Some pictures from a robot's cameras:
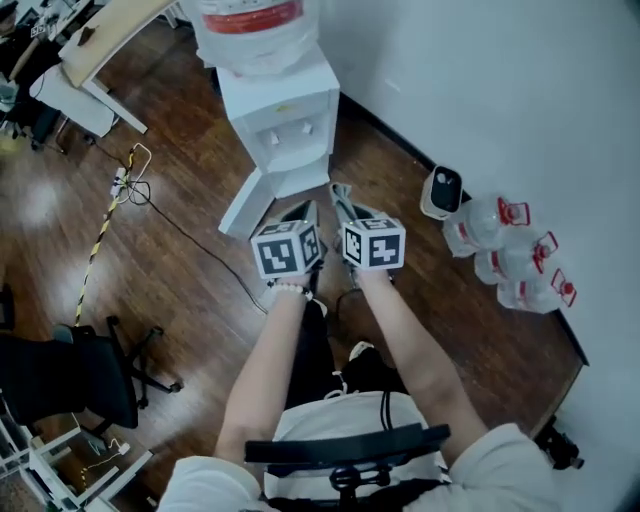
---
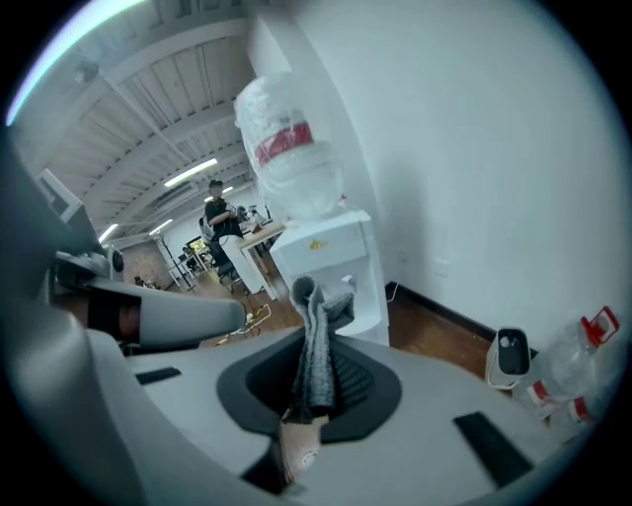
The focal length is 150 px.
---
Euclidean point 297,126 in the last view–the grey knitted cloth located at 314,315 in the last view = 41.9 centimetres
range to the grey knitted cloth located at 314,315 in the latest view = 8.2 centimetres
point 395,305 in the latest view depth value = 102.4 centimetres
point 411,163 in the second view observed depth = 58.7 centimetres
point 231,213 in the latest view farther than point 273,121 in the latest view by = 152.8 centimetres
